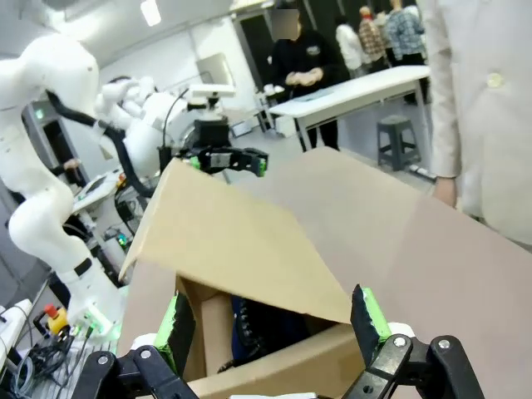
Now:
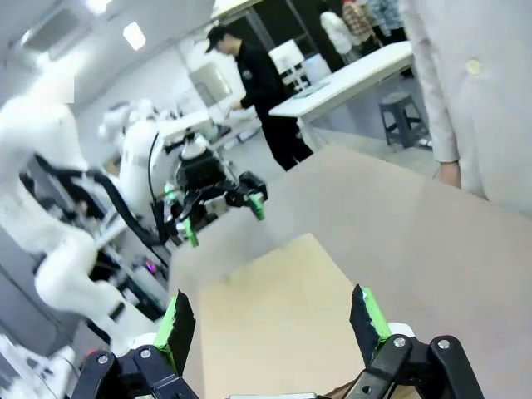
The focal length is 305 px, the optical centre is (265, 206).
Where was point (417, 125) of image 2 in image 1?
[411, 150]
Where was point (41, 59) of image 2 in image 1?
[56, 17]
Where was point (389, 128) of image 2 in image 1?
[382, 149]
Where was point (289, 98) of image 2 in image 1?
[290, 100]
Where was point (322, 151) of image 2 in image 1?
[314, 149]
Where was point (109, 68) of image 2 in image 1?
[120, 39]
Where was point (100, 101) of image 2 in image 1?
[104, 71]
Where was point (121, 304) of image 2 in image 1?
[88, 260]
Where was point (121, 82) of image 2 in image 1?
[129, 56]
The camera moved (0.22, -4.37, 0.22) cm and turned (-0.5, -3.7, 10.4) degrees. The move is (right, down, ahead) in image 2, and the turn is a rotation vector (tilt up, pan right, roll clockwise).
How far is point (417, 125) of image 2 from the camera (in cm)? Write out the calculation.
Same point in image 1: (411, 150)
Lens distortion: too large to triangulate
Depth ≈ 233.3 cm
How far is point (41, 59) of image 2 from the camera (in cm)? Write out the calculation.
Same point in image 1: (56, 17)
Lens distortion: too large to triangulate
Depth ≈ 203.8 cm
